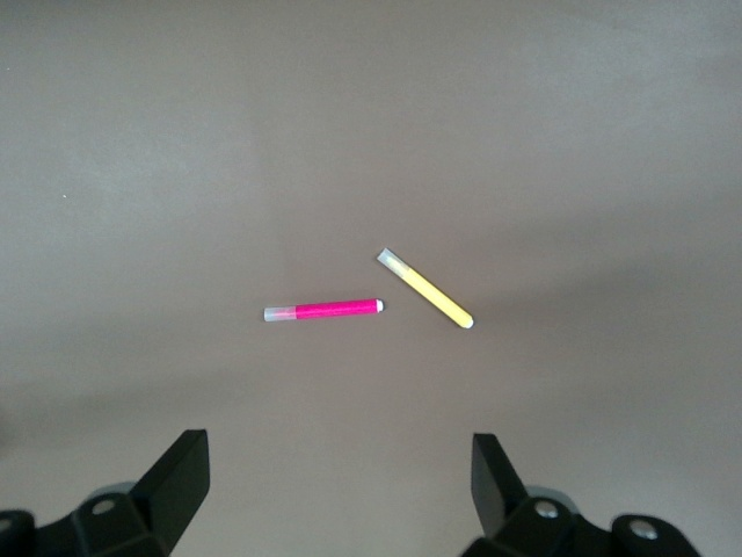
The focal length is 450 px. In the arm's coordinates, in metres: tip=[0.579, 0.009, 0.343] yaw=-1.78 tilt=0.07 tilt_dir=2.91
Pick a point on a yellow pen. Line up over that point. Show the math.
Yellow pen: at (387, 258)
Going straight down, the gripper lands at: (361, 275)
Offset right in the picture ≈ 0.030 m
Offset up in the picture ≈ 0.020 m
Picture right, in the arm's axes = (cos(yaw), sin(yaw)) = (cos(-1.78), sin(-1.78)) = (-0.208, -0.978)
Picture up, in the arm's axes = (-sin(yaw), cos(yaw)) = (0.978, -0.208)
Move = offset right · picture right + offset up · picture up = 0.030 · (-0.208, -0.978) + 0.020 · (0.978, -0.208) = (0.013, -0.033) m
Goal = tip + move = (0.579, 0.009) + (0.013, -0.033) = (0.592, -0.024) m
Distance to move = √(0.013² + (-0.033)²) = 0.035 m
Lined up before the move (within 0.02 m)? 0.035 ≥ 0.02, so no
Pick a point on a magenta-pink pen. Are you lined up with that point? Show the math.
Magenta-pink pen: at (354, 306)
Going straight down, the gripper lands at: (361, 275)
Offset right in the picture ≈ -0.009 m
Offset up in the picture ≈ -0.037 m
Picture right, in the arm's axes = (cos(yaw), sin(yaw)) = (cos(-1.78), sin(-1.78)) = (-0.208, -0.978)
Picture up, in the arm's axes = (-sin(yaw), cos(yaw)) = (0.978, -0.208)
Move = offset right · picture right + offset up · picture up = -0.009 · (-0.208, -0.978) + (-0.037) · (0.978, -0.208) = (-0.034, 0.016) m
Goal = tip + move = (0.579, 0.009) + (-0.034, 0.016) = (0.545, 0.025) m
Distance to move = √((-0.034)² + 0.016²) = 0.038 m
Lined up (within 0.02 m)? 0.038 ≥ 0.02, so no
